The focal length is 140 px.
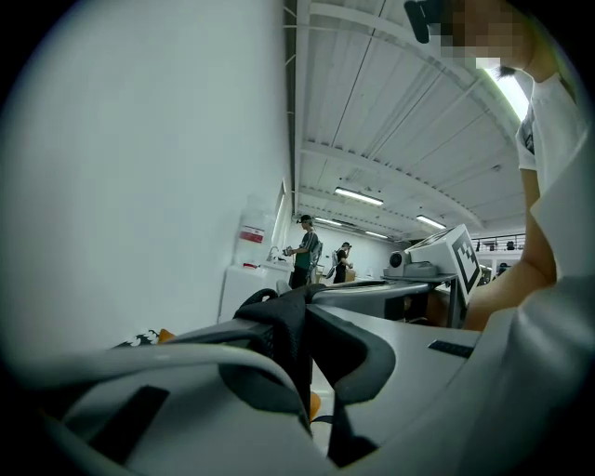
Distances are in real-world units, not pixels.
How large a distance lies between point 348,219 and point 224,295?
4275 mm

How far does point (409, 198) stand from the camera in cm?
281.3

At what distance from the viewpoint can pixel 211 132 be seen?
1.561ft

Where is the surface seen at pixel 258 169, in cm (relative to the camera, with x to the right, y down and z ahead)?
(-35.4, -60.7, 117.0)

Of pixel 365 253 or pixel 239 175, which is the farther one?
pixel 365 253

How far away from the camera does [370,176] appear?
2.558 meters

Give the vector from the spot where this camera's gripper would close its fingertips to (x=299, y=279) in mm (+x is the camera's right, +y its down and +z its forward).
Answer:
(19, 684, 2263)

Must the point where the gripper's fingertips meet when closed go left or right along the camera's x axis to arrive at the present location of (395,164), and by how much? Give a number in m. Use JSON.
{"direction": "right", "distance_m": 1.678}

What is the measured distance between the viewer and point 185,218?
491 millimetres

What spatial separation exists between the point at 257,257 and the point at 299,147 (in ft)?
6.303

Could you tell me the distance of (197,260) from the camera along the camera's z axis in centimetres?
62.0

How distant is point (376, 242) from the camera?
463.8 centimetres

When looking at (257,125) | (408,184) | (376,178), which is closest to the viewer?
(257,125)

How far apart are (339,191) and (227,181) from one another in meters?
2.670

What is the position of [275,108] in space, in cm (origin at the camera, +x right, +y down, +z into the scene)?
(-21.7, -123.8, 106.0)

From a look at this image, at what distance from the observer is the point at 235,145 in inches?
27.48

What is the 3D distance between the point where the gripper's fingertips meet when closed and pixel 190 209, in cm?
63.6

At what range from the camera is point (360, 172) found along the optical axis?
2563mm

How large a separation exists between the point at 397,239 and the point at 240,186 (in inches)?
206.63

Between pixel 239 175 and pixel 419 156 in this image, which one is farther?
pixel 419 156

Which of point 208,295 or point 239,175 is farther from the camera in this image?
point 239,175

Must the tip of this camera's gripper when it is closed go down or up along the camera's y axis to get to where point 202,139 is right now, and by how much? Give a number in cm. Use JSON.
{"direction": "up", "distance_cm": 45.5}

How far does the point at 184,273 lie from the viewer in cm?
53.2

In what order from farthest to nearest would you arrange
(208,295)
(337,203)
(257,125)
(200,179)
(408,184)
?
(337,203), (408,184), (257,125), (208,295), (200,179)

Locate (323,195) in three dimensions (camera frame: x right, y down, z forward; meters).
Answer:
(0.714, -1.191, 3.919)

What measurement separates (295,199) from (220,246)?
370.6 cm

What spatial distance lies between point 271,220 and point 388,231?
15.482 ft
